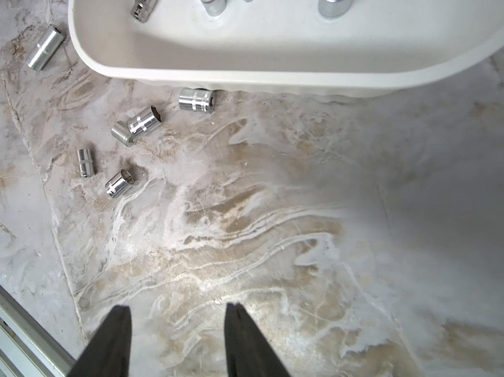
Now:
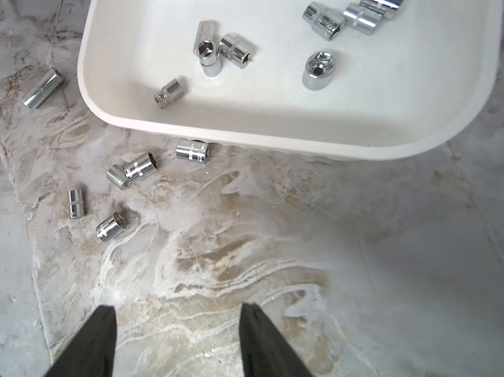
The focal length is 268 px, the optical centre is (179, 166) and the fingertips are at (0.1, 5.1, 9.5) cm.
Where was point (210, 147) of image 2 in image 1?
[215, 95]
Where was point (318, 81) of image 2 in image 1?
[336, 6]
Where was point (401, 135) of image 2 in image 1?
[433, 57]
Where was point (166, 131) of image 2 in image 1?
[164, 77]
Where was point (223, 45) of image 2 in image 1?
out of view
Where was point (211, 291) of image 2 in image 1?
[220, 242]
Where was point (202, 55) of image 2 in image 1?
out of view
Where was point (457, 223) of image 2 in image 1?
[497, 161]
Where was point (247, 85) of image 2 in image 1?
[255, 21]
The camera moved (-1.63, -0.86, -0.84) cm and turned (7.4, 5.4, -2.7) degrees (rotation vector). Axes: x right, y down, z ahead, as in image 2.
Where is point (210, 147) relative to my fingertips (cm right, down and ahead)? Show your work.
Match in image 1: (215, 95)
Lens distortion: small
Corrected for the turn = (215, 95) rotated by (-7.4, -5.4, 2.7) degrees = (191, 133)
Shift in x = 191 − 210 = -19 px
Pixels from centre = 191 − 179 = 12 px
Depth = (focal length × move right − pixels from centre × move ahead) / shift = (268 × (-1.63) − 12 × (-0.84)) / (-19) = (-436.84 − (-10.08)) / (-19) = -426.76 / (-19) = 22.5 cm
Right of the camera ≈ 2.7 cm
Down from the camera ≈ -1.4 cm
Offset = (right, down, depth) − fingertips = (2.7, -1.4, 22.5) − (0.1, 5.1, 9.5) = (2.6, -6.5, 13.0) cm
Between the fingers? no
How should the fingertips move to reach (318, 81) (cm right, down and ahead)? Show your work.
Match in image 1: (336, 6)
Lens distortion: small, but non-square pixels can throw off triangulation
Depth by eye ≈ 19.4 cm
Right of the camera ≈ 10.1 cm
Down from the camera ≈ -5.7 cm
Offset = (right, down, depth) − fingertips = (10.1, -5.7, 19.4) − (0.1, 5.1, 9.5) = (10.0, -10.8, 9.9) cm
Between the fingers? no
